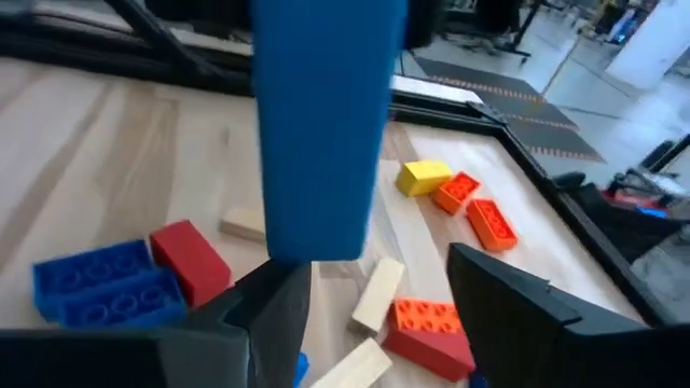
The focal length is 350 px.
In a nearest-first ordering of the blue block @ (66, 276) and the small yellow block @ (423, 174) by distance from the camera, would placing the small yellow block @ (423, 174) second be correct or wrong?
Correct
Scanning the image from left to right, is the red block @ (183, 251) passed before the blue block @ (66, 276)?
No
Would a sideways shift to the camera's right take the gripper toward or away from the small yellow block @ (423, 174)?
Toward
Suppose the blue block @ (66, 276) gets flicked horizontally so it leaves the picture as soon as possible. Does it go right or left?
Left
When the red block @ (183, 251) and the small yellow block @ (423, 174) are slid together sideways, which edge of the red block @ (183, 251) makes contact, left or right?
Right
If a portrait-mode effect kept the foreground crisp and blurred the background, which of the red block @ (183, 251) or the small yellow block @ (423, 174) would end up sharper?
The red block
